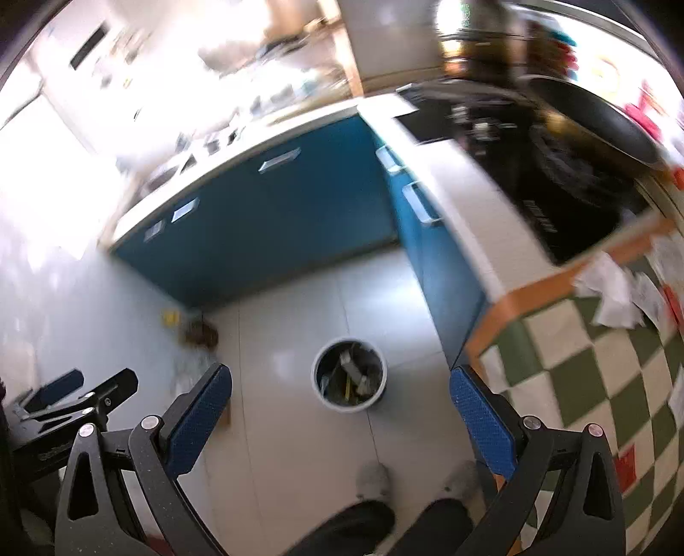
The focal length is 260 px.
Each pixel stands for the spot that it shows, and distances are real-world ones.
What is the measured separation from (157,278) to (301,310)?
759 mm

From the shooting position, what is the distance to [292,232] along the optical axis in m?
1.065

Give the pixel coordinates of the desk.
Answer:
[598, 376]

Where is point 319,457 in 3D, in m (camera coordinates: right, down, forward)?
(-0.083, 0.658, 0.898)

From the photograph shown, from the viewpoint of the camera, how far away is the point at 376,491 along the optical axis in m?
0.721

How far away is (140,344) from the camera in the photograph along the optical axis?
918 mm

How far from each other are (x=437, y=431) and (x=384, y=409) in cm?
22.7

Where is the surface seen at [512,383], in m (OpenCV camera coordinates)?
(0.209, 0.110, 0.255)

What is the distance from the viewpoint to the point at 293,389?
1.073 m

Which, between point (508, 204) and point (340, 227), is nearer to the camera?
point (508, 204)

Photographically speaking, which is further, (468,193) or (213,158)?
(213,158)

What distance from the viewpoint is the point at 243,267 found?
46.43 inches

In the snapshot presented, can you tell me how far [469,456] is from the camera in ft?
2.431

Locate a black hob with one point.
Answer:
(568, 179)

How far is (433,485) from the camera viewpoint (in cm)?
72.7

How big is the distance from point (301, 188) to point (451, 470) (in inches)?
46.30

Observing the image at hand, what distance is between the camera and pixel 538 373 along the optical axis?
217mm

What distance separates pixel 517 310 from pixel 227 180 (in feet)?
2.940

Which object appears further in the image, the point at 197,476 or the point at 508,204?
the point at 197,476
